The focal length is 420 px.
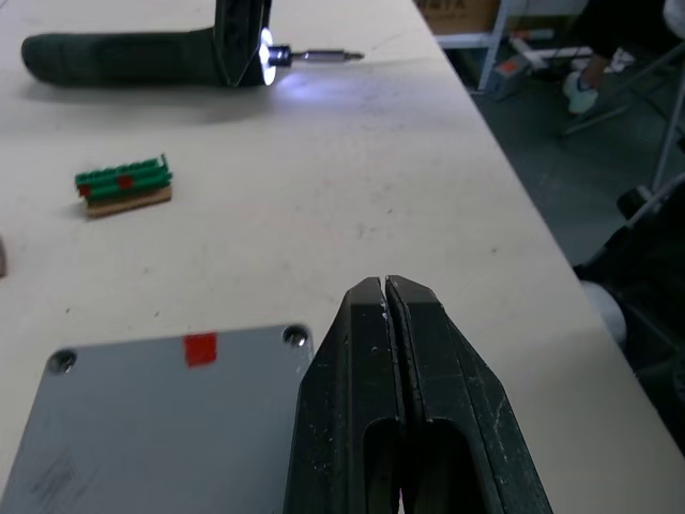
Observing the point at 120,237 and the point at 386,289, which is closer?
the point at 386,289

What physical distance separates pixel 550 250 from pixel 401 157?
10.4 centimetres

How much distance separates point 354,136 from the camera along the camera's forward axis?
0.919 ft

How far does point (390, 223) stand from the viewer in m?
0.232

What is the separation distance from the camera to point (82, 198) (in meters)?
0.234

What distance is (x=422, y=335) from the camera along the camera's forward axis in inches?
2.75

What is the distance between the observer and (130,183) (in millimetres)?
227

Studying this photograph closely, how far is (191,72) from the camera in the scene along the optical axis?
0.286m

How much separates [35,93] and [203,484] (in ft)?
1.043

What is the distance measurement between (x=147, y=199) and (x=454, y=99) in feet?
0.749

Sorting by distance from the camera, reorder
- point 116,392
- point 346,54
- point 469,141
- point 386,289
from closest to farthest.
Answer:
point 386,289 → point 116,392 → point 469,141 → point 346,54

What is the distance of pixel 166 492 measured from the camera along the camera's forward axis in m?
0.101

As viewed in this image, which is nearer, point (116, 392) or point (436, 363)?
point (436, 363)

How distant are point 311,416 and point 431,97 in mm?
301

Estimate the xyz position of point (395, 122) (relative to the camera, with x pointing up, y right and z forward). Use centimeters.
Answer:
(9.3, 3.6, 29.4)

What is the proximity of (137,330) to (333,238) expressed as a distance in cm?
10.3

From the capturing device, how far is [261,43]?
0.285 metres

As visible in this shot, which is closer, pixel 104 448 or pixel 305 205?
pixel 104 448

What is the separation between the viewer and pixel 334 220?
23.2 cm

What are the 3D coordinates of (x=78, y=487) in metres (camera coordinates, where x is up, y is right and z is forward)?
(-0.056, -0.064, 0.101)

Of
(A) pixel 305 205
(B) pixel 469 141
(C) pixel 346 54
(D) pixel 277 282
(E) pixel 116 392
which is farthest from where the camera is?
(C) pixel 346 54

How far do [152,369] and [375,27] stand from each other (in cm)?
36.6

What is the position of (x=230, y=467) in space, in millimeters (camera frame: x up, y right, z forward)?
(-53, -28, 104)
